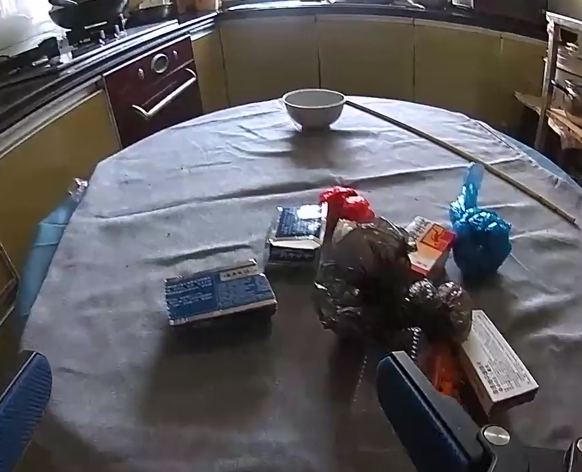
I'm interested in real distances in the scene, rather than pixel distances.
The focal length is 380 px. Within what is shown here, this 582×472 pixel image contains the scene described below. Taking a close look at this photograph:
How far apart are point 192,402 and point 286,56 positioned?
1.561 m

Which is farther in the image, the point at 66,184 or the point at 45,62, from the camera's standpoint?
the point at 45,62

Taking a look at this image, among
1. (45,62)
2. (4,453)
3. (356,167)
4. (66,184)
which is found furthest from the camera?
(45,62)

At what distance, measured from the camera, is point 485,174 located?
0.548 m

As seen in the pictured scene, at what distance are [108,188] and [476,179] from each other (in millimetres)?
515

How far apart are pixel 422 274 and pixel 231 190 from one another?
29.8 centimetres

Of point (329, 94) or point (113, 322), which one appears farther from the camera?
point (329, 94)

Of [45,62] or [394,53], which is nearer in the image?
[45,62]

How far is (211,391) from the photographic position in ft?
0.911

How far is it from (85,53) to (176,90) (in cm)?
35.3

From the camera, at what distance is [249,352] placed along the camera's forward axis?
0.310 m

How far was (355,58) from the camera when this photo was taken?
59.50 inches

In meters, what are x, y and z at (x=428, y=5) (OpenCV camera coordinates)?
(0.734, -1.112, 1.557)

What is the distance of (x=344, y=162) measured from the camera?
0.577m

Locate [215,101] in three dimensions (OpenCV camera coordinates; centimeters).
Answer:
(-29.5, -56.1, 149.7)

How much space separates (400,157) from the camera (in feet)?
1.935

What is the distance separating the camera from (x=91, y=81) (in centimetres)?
67.7

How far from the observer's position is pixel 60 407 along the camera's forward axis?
24.9cm

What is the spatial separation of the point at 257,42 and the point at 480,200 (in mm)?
1354

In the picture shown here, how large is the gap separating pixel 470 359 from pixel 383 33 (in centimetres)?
153.4

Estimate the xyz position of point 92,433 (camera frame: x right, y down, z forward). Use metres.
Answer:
(-0.145, 0.153, 0.235)

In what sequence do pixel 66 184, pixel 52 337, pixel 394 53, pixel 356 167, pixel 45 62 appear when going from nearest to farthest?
pixel 52 337 < pixel 356 167 < pixel 66 184 < pixel 45 62 < pixel 394 53

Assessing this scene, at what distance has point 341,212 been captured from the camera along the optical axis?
16.09 inches
